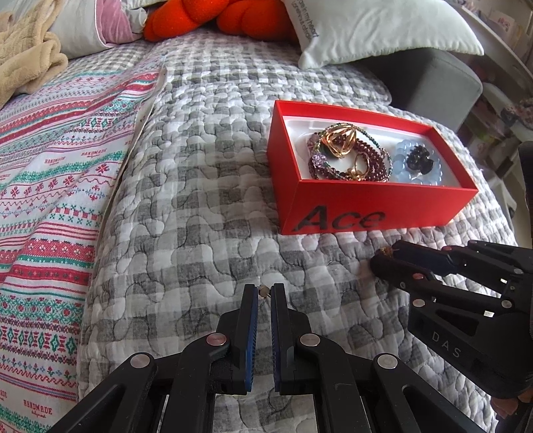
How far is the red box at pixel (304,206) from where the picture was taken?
Approximately 15.3 centimeters.
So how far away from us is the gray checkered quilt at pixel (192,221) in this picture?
Approximately 17.6 centimeters.
